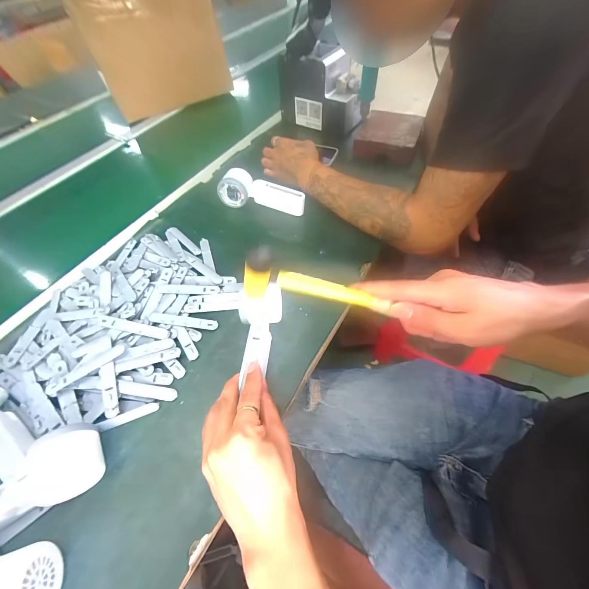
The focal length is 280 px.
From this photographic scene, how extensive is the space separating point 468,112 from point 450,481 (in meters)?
0.48

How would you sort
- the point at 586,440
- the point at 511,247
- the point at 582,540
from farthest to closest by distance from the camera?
the point at 511,247 > the point at 586,440 > the point at 582,540

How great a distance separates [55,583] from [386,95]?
984 millimetres

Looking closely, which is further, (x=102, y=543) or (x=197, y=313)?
(x=197, y=313)

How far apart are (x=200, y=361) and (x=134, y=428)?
0.10 m

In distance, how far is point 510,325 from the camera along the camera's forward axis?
24.2cm

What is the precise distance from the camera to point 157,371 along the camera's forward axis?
0.37 metres

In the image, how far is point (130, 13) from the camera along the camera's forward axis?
2.246 feet

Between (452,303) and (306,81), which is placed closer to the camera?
(452,303)

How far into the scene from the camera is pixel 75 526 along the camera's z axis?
281 millimetres

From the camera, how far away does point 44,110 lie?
100.9cm

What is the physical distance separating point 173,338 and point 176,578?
0.807 feet

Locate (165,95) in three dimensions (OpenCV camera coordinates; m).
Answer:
(-0.508, -0.784, 1.103)

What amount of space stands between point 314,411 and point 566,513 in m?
0.28

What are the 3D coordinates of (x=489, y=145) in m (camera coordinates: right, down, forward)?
(0.231, -0.177, 0.332)

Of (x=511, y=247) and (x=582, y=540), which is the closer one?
(x=582, y=540)

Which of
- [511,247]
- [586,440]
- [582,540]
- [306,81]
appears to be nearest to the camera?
[582,540]

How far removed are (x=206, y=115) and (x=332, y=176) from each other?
604mm

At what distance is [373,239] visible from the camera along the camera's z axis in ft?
1.54

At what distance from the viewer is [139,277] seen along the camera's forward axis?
44.1 centimetres

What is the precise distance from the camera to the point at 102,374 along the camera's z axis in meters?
0.35

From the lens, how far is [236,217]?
0.54 meters

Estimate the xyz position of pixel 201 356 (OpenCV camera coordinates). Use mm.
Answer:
(-126, 84, 380)
